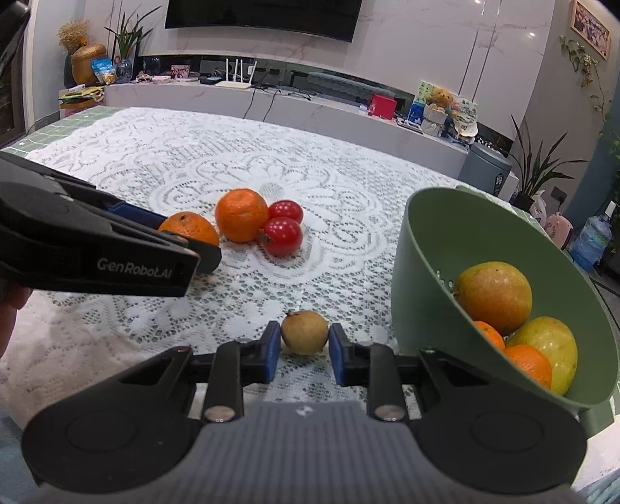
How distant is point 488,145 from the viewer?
1459mm

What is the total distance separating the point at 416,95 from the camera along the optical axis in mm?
1435

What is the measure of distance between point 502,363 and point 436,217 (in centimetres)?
14.6

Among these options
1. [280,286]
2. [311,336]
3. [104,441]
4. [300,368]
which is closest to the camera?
[104,441]

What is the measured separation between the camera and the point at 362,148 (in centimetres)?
51.4

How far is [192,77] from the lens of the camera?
1.553 m

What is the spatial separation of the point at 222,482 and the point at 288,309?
0.518 feet

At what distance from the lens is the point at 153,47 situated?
142.7 centimetres

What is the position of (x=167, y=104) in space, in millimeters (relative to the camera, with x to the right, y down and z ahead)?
(-855, -969, 1459)

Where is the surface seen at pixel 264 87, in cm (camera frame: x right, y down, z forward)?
(-24.0, -99.5, 144.4)

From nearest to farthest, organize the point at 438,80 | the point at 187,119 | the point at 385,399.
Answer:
the point at 385,399, the point at 187,119, the point at 438,80

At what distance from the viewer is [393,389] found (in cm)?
6.8

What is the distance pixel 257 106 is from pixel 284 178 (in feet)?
4.388

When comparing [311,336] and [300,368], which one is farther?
[300,368]

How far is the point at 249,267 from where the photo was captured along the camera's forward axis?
0.710 ft

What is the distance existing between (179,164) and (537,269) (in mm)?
413

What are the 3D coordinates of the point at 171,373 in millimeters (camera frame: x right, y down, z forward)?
(-39, 32, 72)

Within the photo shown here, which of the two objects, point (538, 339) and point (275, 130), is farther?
point (275, 130)

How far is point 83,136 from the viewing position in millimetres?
373

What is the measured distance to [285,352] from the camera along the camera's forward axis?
167 millimetres

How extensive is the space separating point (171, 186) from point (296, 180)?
14.8cm

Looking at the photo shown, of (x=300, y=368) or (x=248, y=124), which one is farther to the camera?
(x=248, y=124)

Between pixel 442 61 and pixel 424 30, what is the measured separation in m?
0.217
